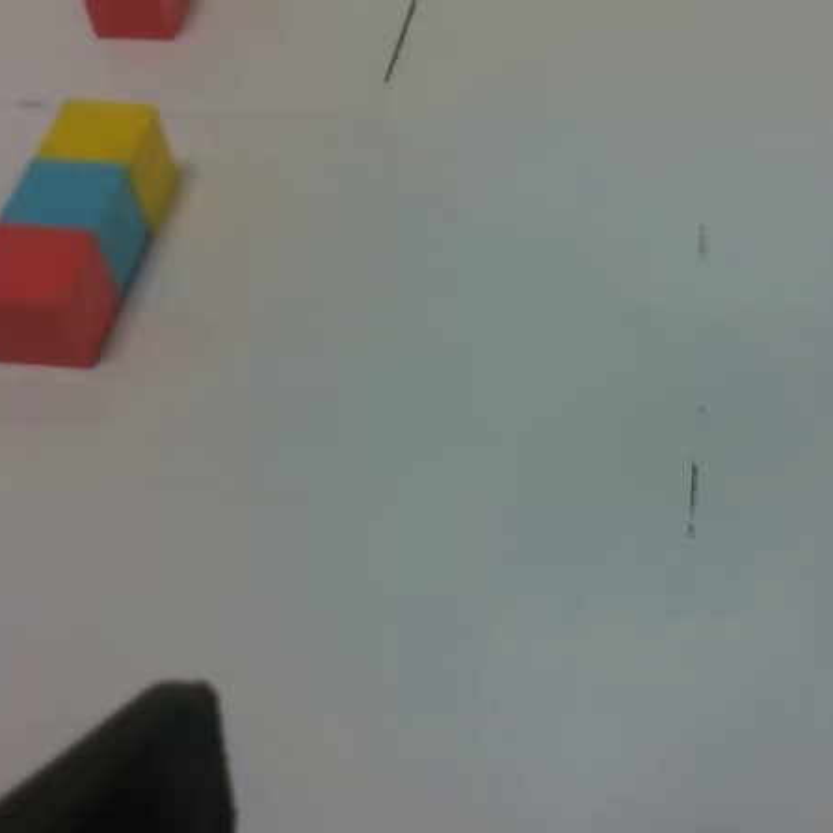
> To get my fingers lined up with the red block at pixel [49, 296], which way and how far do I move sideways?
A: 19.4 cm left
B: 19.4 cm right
A
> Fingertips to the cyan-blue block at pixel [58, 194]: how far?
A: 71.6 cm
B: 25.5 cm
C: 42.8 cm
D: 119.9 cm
C
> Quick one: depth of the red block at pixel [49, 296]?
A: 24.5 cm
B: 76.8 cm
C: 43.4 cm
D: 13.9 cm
C
